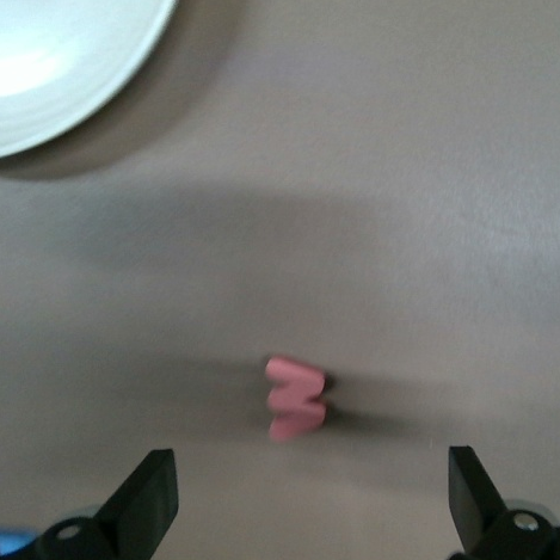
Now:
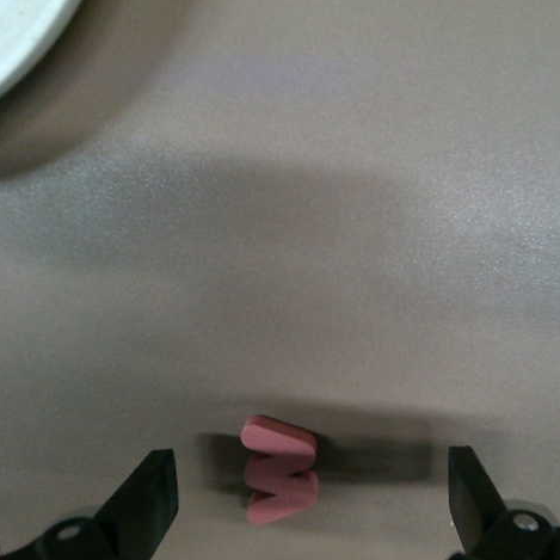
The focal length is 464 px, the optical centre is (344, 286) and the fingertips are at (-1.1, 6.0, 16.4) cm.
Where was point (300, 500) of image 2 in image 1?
[312, 420]
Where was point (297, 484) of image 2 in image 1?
[309, 407]
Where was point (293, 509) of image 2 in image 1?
[306, 426]
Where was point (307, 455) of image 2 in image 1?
[317, 386]
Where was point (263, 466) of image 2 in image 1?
[281, 394]
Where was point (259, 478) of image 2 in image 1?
[278, 403]
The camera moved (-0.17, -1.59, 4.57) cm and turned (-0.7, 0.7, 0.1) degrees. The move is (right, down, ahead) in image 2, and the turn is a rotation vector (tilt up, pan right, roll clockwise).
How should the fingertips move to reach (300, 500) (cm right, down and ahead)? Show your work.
Same point in image 1: (312, 420)
Lens distortion: small
Corrected for the turn = (312, 420) rotated by (0.7, -0.7, -0.1) degrees = (307, 414)
Disparity in y = 414 - 500 = -86 px
Pixels from centre = 414 - 286 = 128 px
Depth = (focal length · move down - pixels from centre · move ahead) / disparity = (464 · (-1.59) - 128 · 4.57) / (-86) = (-737.76 - 584.96) / (-86) = -1322.72 / (-86) = 15.4 cm
Right of the camera = (x - centre x) · depth / focal length = (300 - 344) · 15.4 / 464 = -1.5 cm
Down from the camera = (y - centre y) · depth / focal length = (500 - 286) · 15.4 / 464 = 7.1 cm
From the fingertips = (right, down, depth) - fingertips = (-1.5, 7.1, 15.4) - (-1.1, 6.0, 16.4) = (-0.4, 1.1, -1.0) cm
Between the fingers? maybe
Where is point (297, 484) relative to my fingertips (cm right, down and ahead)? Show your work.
Same point in image 1: (309, 407)
Lens distortion: small
Corrected for the turn = (309, 407) rotated by (0.7, -0.7, -0.1) degrees = (304, 401)
Disparity in y = 401 - 484 = -83 px
Pixels from centre = 401 - 286 = 115 px
Depth = (focal length · move down - pixels from centre · move ahead) / disparity = (464 · (-1.59) - 115 · 4.57) / (-83) = (-737.76 - 525.55) / (-83) = -1263.31 / (-83) = 15.2 cm
Right of the camera = (x - centre x) · depth / focal length = (297 - 344) · 15.2 / 464 = -1.5 cm
Down from the camera = (y - centre y) · depth / focal length = (484 - 286) · 15.2 / 464 = 6.5 cm
From the fingertips = (right, down, depth) - fingertips = (-1.5, 6.5, 15.2) - (-1.1, 6.0, 16.4) = (-0.4, 0.5, -1.2) cm
Between the fingers? yes
